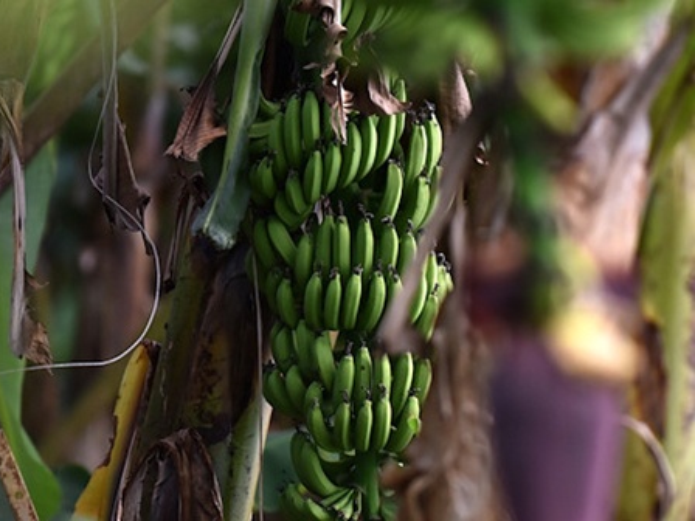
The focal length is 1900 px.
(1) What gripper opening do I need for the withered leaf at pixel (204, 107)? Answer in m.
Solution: 0.09
